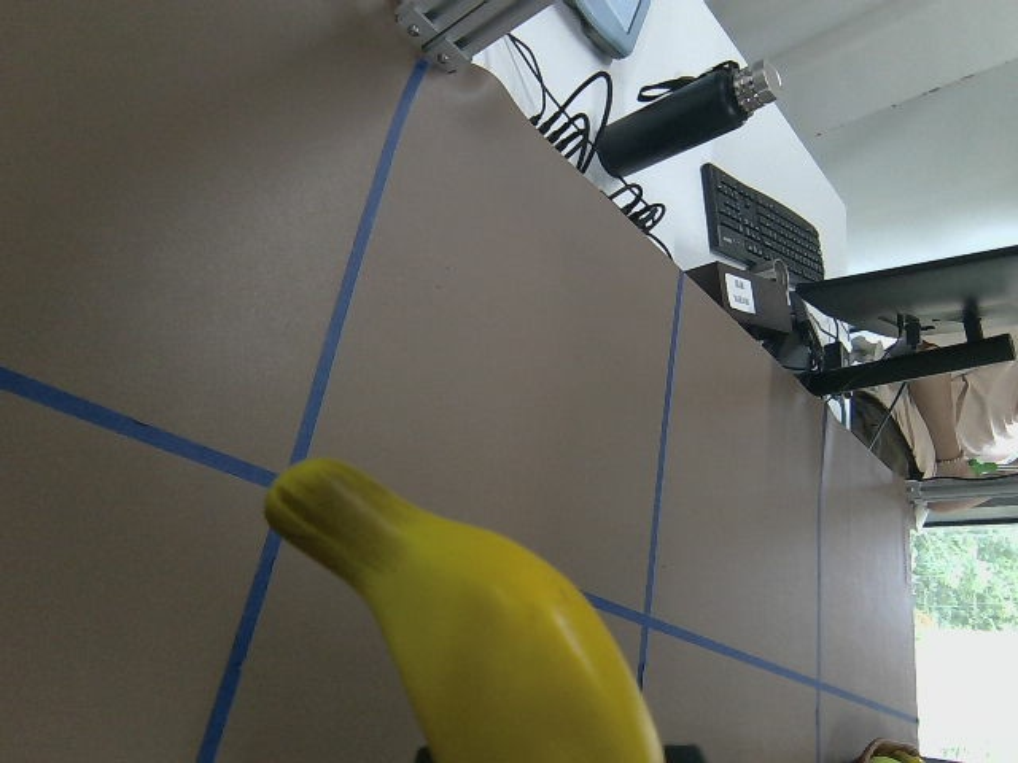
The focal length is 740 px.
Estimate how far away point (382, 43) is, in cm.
56.7
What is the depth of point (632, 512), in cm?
70.6
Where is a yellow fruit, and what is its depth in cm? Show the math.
Position in the image: (514, 671)
Edges: (400, 667), (547, 564)
Size in pixels = √((547 − 400)² + (667 − 564)²) = 179 px
Real size ≈ 3.1 cm
Depth = focal length × real size ÷ size in pixels = 740 × 3.1 ÷ 179 = 12.8 cm
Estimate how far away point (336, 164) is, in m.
0.516
